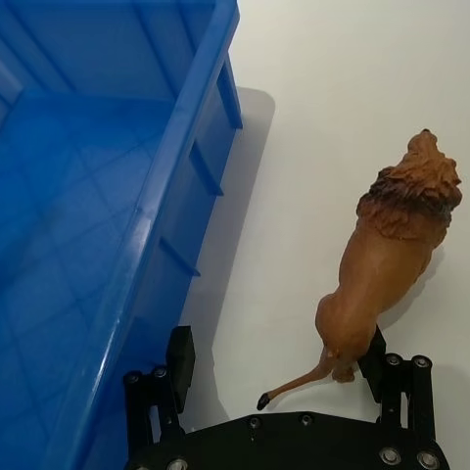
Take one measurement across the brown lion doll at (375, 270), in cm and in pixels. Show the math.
Real size ≈ 10.4 cm
Endpoints: (321, 379), (437, 147)
Size in pixels = sqrt((437 - 321)^2 + (379 - 147)^2) = 259 px
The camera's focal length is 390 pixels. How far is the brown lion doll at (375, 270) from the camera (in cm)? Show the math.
Distance from the camera = focal length * real size / size in pixels = 390 * 10.4 / 259 = 15.7 cm
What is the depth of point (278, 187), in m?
0.224
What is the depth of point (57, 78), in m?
0.257
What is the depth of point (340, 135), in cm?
23.1
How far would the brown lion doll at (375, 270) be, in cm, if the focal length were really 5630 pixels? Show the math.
Distance from the camera = focal length * real size / size in pixels = 5630 * 10.4 / 259 = 226.1 cm
